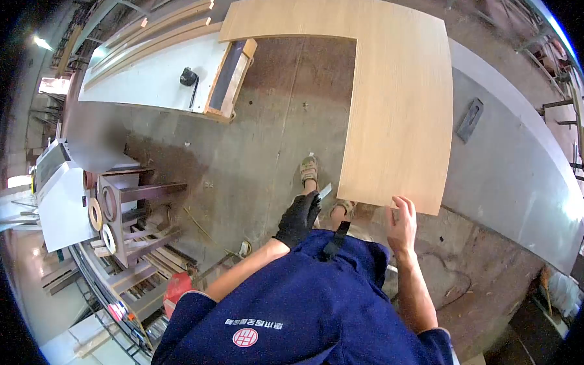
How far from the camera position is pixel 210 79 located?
1.959ft

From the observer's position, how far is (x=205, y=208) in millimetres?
1605

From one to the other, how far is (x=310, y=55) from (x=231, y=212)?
4.457 feet

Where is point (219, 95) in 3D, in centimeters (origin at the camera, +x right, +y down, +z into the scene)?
(-27.8, -33.1, 67.9)

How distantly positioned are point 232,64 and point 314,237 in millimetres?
680

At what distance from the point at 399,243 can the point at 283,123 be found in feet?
3.735

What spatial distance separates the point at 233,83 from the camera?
1.166 metres

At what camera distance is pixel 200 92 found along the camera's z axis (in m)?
0.608

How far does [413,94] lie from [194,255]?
1.967m

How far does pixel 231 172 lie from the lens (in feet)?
4.920

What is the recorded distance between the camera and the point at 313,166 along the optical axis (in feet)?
4.291

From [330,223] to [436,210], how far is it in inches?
33.40

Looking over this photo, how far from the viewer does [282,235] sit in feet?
1.667

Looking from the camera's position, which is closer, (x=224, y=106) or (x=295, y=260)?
(x=295, y=260)

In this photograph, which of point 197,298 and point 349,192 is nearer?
point 197,298

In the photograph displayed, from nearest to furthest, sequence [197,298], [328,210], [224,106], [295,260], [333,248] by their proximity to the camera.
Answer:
1. [197,298]
2. [295,260]
3. [333,248]
4. [224,106]
5. [328,210]

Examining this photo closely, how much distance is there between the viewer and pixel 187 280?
3.383ft

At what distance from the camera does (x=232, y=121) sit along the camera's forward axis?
144.7 cm

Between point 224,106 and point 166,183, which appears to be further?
point 166,183

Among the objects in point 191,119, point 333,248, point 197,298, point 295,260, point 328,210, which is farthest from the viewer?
point 191,119

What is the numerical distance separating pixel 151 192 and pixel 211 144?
2.938 feet

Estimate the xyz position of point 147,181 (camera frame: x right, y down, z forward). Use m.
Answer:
(-1.495, -0.023, 1.677)

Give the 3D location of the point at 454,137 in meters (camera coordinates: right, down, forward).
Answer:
(0.485, -0.139, 0.442)
